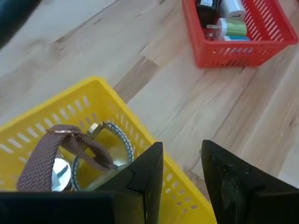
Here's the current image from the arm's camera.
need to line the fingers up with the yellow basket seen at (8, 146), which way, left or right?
Left
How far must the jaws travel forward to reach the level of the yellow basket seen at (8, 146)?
About 1.6 in
